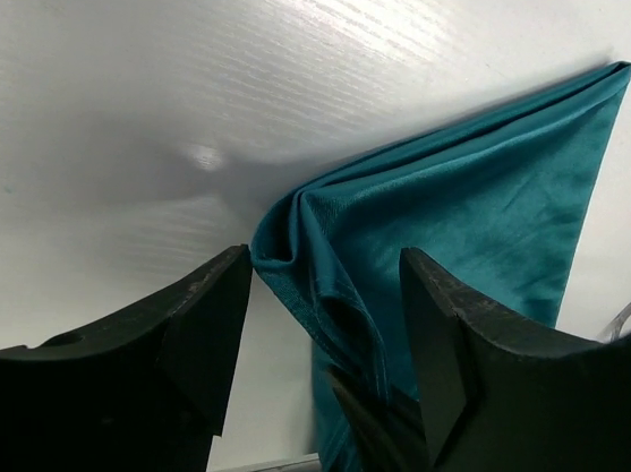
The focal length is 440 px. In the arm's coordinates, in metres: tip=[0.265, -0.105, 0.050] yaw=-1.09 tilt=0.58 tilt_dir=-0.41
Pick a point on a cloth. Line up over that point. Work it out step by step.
Cloth: at (488, 191)
Where the gripper would land: (289, 210)
Gap right in the image ≈ 0.111 m
Gap up in the image ≈ -0.022 m, ignoring height (the point only appears above the landing spot because of the viewpoint)
Image right, in the arm's axes = (cos(yaw), sin(yaw)) = (cos(-1.09), sin(-1.09)) = (0.462, -0.887)
Image up, in the arm's axes = (-sin(yaw), cos(yaw)) = (0.887, 0.462)
Move = gap right * image right + gap up * image up = 0.111 * (0.462, -0.887) + (-0.022) * (0.887, 0.462) = (0.032, -0.109) m
New position = tip + move = (0.265, -0.105) + (0.032, -0.109) = (0.297, -0.214) m
Length of the move = sqrt(0.032^2 + (-0.109)^2) = 0.114 m
Lined up before moving (within 0.02 m)? 0.114 >= 0.02, so no
